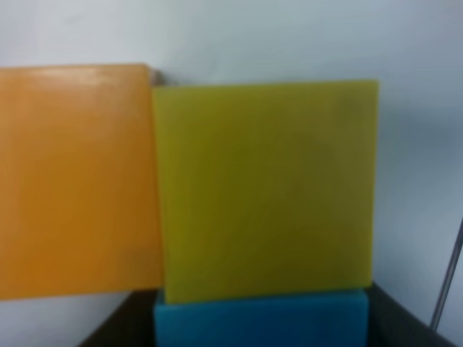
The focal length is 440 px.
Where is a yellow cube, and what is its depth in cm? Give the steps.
Pixel: (265, 166)
Edge pixels: (161, 195), (373, 188)
Span in the image = sqrt((373 - 161)^2 + (195 - 188)^2) = 212 px
Real span: about 4.3 cm
Depth = focal length * real span / span in the image = 440 * 4.3 / 212 = 8.9 cm
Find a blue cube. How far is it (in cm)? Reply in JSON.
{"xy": [328, 319], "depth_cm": 9.4}
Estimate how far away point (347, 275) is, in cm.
9.4
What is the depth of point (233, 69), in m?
0.109
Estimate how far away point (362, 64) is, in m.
0.114
